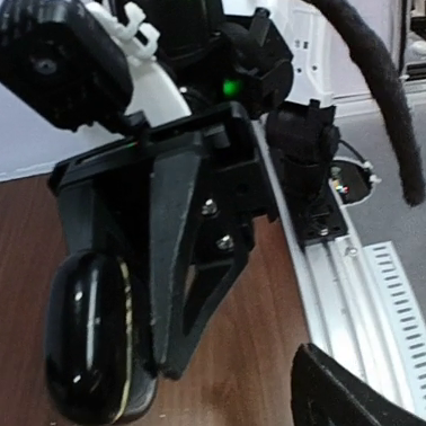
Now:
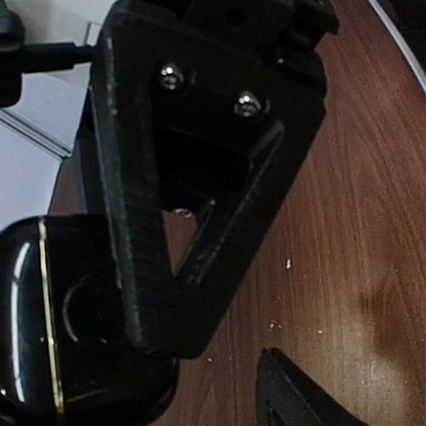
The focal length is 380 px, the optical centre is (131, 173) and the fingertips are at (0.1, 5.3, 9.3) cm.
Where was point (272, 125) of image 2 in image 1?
[226, 258]
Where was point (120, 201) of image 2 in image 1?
[168, 276]
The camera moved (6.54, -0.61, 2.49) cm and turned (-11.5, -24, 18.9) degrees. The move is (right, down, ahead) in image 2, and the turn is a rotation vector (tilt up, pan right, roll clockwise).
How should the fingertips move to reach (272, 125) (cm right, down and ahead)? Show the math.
Same point in image 1: (226, 258)
Lens distortion: small
With the camera's turn undone = (226, 258) rotated by (11.5, 24, -18.9) degrees = (438, 118)
Shift in x = 438 - 272 = 166 px
Pixels from centre = 438 - 131 = 307 px
Depth = (focal length * move right - pixels from centre * move ahead) / shift = (380 * 6.54 - 307 * 2.49) / 166 = (2485.2 - 764.43) / 166 = 1720.77 / 166 = 10.4 cm
Right of the camera ≈ 4.1 cm
Down from the camera ≈ -1.4 cm
Offset = (right, down, depth) - fingertips = (4.1, -1.4, 10.4) - (0.1, 5.3, 9.3) = (4.0, -6.7, 1.1) cm
Between the fingers? no
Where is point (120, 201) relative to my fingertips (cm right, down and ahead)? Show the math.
Same point in image 1: (168, 276)
Lens distortion: small
With the camera's turn undone = (168, 276) rotated by (11.5, 24, -18.9) degrees = (364, 159)
Shift in x = 364 - 120 = 244 px
Pixels from centre = 364 - 131 = 233 px
Depth = (focal length * move right - pixels from centre * move ahead) / shift = (380 * 6.54 - 233 * 2.49) / 244 = (2485.2 - 580.17) / 244 = 1905.03 / 244 = 7.8 cm
Right of the camera = (x - centre x) * depth / focal length = (120 - 131) * 7.8 / 380 = -0.2 cm
Down from the camera = (y - centre y) * depth / focal length = (201 - 173) * 7.8 / 380 = 0.6 cm
Offset = (right, down, depth) - fingertips = (-0.2, 0.6, 7.8) - (0.1, 5.3, 9.3) = (-0.3, -4.7, -1.5) cm
Between the fingers? no
